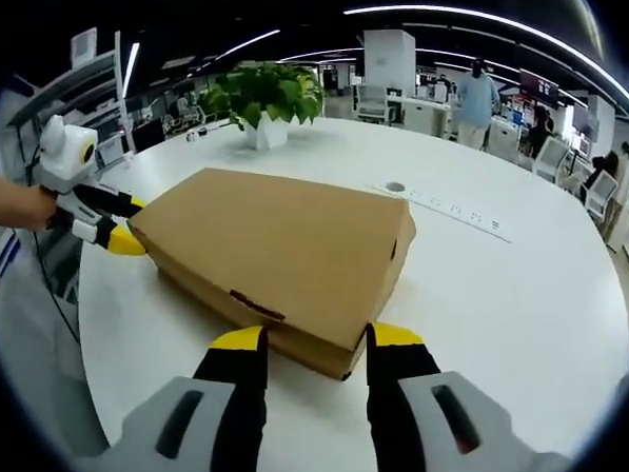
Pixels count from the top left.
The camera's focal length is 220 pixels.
viewer distance to pixel [381, 113] - 274 centimeters.
3D distance between pixel [333, 297] and pixel [160, 263] - 19 centimeters.
depth order pixel [333, 297] vs pixel [173, 85] - farther - Pixel [173, 85].
distance from pixel [314, 81] to pixel [173, 85] - 671 centimeters.
pixel [160, 263] distance to camera - 20 centimeters.
pixel [254, 270] distance from lens - 14 centimeters.
pixel [314, 81] depth (from camera) - 56 centimeters.
